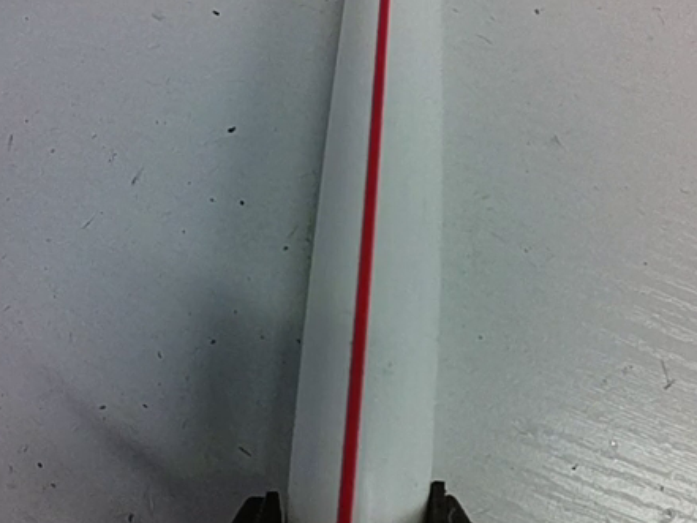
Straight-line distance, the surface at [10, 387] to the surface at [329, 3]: 14.4 centimeters.
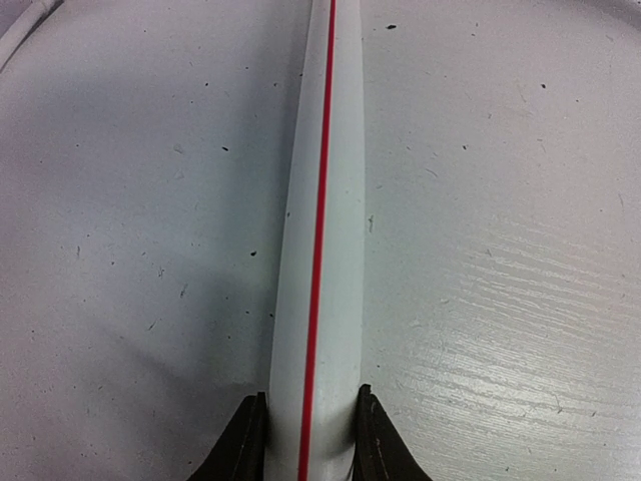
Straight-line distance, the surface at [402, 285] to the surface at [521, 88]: 11.7 centimeters.
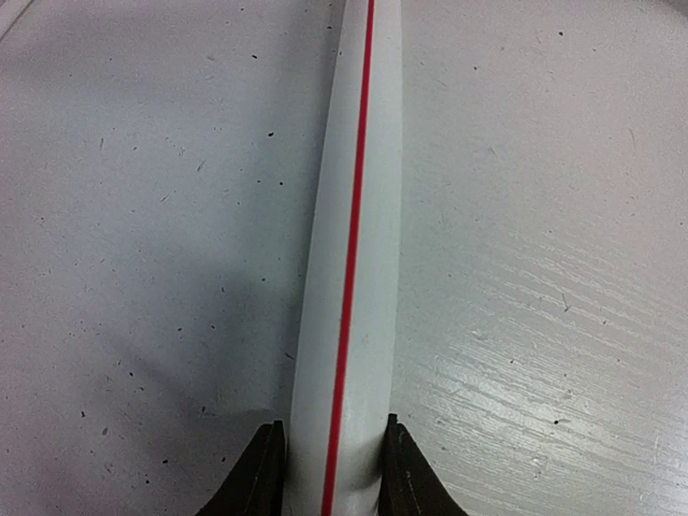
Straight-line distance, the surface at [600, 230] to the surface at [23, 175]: 27.3 centimeters.
